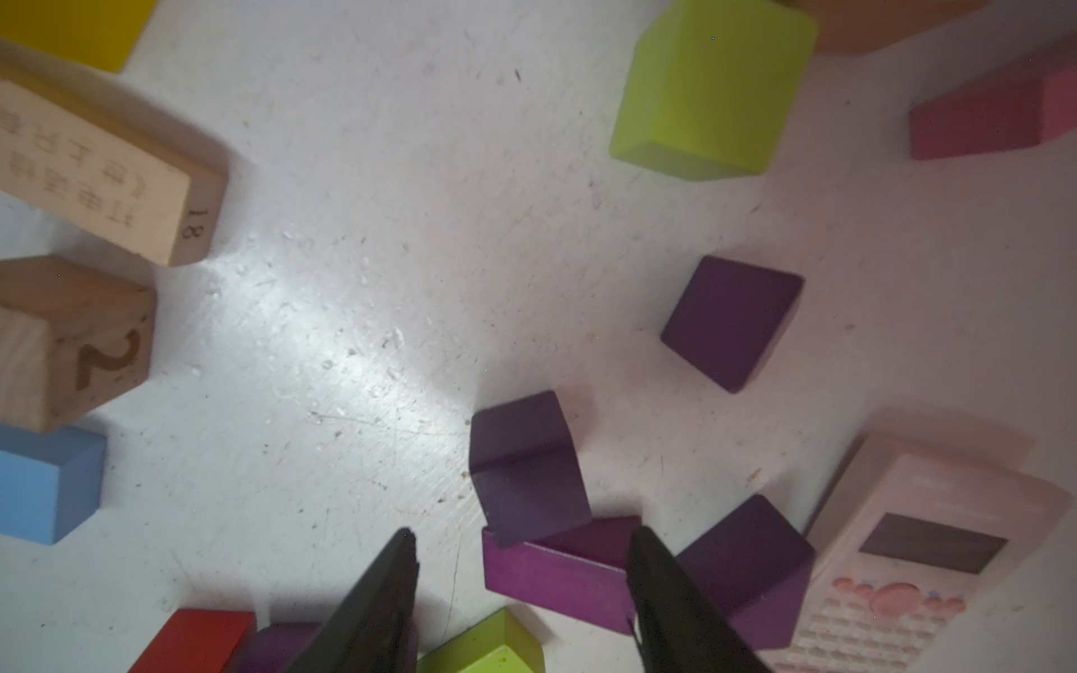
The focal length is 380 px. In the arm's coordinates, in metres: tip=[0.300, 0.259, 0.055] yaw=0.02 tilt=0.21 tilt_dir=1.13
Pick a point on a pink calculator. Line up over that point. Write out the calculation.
Pink calculator: pixel (931, 543)
Where the gripper would land: (517, 506)
Offset right in the picture ~ 0.165 m
Offset up in the picture ~ -0.038 m
Picture right, in the arm's axes = (cos(yaw), sin(yaw)) = (cos(0.02), sin(0.02)) = (1.000, 0.020)
Picture up, in the arm's axes = (-sin(yaw), cos(yaw)) = (-0.020, 1.000)
Move = offset right * picture right + offset up * picture up = 0.165 * (1.000, 0.020) + (-0.038) * (-0.020, 1.000) = (0.166, -0.035) m
New position = tip + move = (0.300, 0.259) + (0.166, -0.035) = (0.466, 0.224) m
Distance to move = sqrt(0.166**2 + (-0.035)**2) = 0.170 m
Lined up before the move (within 0.02 m)? 0.170 >= 0.02, so no
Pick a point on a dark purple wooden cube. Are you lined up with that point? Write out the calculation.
Dark purple wooden cube: pixel (524, 466)
Where the gripper would land: (517, 506)
Offset right in the picture ~ 0.001 m
Offset up in the picture ~ 0.012 m
Picture right, in the arm's axes = (cos(yaw), sin(yaw)) = (cos(0.02), sin(0.02)) = (1.000, 0.020)
Picture up, in the arm's axes = (-sin(yaw), cos(yaw)) = (-0.020, 1.000)
Move = offset right * picture right + offset up * picture up = 0.001 * (1.000, 0.020) + 0.012 * (-0.020, 1.000) = (0.001, 0.012) m
New position = tip + move = (0.300, 0.259) + (0.001, 0.012) = (0.301, 0.271) m
Distance to move = sqrt(0.001**2 + 0.012**2) = 0.012 m
Lined up (within 0.02 m)? 0.012 < 0.02, so yes
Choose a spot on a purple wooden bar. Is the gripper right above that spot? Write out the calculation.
Purple wooden bar: pixel (554, 576)
Where the gripper would land: (517, 506)
Offset right in the picture ~ 0.015 m
Offset up in the picture ~ -0.045 m
Picture right, in the arm's axes = (cos(yaw), sin(yaw)) = (cos(0.02), sin(0.02)) = (1.000, 0.020)
Picture up, in the arm's axes = (-sin(yaw), cos(yaw)) = (-0.020, 1.000)
Move = offset right * picture right + offset up * picture up = 0.015 * (1.000, 0.020) + (-0.045) * (-0.020, 1.000) = (0.016, -0.045) m
New position = tip + move = (0.300, 0.259) + (0.016, -0.045) = (0.316, 0.214) m
Distance to move = sqrt(0.016**2 + (-0.045)**2) = 0.048 m
Lined up (within 0.02 m)? 0.048 >= 0.02, so no
